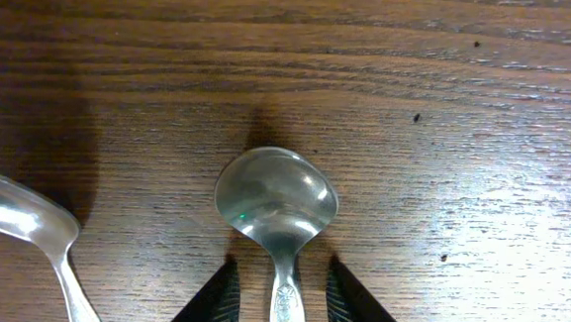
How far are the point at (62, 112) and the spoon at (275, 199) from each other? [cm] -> 5.5 cm
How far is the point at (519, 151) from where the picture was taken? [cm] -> 7.9 cm
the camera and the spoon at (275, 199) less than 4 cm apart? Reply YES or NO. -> NO
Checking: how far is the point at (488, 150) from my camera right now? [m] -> 0.079 m
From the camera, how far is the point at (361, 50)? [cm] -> 7.0 cm
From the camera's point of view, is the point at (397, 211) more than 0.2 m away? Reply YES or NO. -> NO
